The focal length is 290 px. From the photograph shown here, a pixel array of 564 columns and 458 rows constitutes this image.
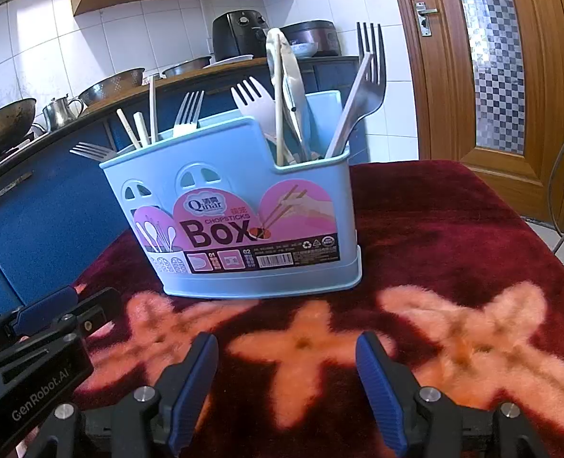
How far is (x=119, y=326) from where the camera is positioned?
0.229 meters

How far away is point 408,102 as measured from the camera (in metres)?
1.293

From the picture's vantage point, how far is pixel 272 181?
18.4 centimetres

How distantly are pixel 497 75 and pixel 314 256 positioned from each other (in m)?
1.382

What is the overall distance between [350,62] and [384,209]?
1297mm

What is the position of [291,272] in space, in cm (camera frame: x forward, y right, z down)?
(22.2, 0.7, 3.3)

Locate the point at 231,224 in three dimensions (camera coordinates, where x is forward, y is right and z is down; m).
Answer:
(0.203, -0.035, -0.003)

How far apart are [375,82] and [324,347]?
169mm

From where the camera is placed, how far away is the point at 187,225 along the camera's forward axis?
0.209 meters

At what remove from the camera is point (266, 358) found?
6.64 inches

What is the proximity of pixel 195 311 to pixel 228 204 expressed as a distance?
3.86 inches

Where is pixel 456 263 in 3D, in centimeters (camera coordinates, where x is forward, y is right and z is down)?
(21.4, 14.7, 2.5)

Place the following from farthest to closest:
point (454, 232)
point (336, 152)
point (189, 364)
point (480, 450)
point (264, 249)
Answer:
point (454, 232)
point (264, 249)
point (336, 152)
point (189, 364)
point (480, 450)

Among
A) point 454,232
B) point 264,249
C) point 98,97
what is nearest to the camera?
point 264,249

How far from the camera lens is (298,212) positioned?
195mm

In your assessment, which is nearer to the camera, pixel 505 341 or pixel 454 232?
pixel 505 341

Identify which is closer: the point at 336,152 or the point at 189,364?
the point at 189,364

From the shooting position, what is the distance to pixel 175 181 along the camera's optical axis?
19.4 cm

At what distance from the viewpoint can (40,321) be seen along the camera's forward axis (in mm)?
136

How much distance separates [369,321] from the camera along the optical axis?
17.8 cm

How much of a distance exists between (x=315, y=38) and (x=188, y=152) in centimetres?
133.4

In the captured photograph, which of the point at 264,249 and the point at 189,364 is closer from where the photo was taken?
the point at 189,364

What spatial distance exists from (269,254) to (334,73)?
126.0cm
